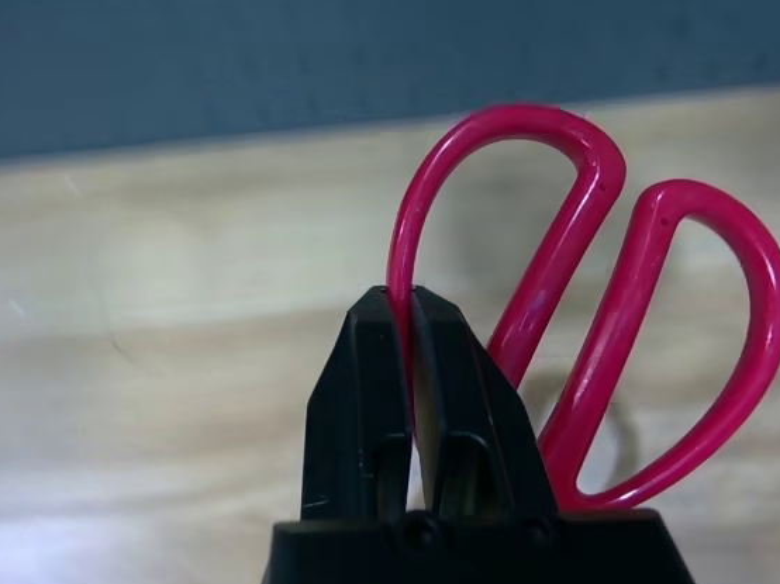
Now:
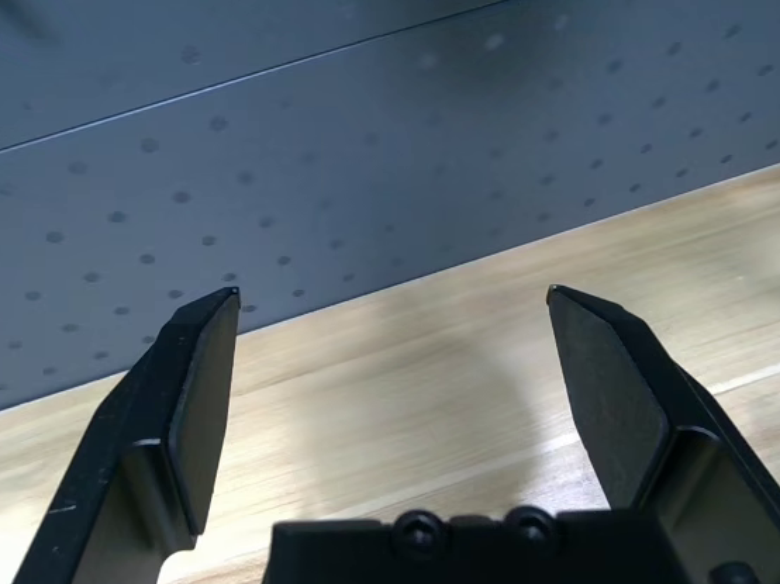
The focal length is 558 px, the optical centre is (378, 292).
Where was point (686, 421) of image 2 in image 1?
on the gripper
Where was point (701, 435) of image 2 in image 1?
on the gripper
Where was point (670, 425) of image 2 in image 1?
on the gripper
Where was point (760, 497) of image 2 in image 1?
on the gripper
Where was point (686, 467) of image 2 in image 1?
on the gripper
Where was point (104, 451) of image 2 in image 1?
on the gripper
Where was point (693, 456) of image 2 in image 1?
on the gripper
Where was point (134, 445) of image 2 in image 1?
on the gripper
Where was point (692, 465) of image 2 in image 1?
on the gripper
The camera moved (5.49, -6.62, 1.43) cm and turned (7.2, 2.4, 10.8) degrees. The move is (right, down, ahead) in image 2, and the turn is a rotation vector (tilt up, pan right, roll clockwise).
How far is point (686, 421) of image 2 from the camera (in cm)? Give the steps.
Match in image 1: it moves with the camera, so can't triangulate
Estimated depth ~ 7.9 cm
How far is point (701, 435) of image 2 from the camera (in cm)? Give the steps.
Match in image 1: it moves with the camera, so can't triangulate
Estimated depth ~ 7.8 cm
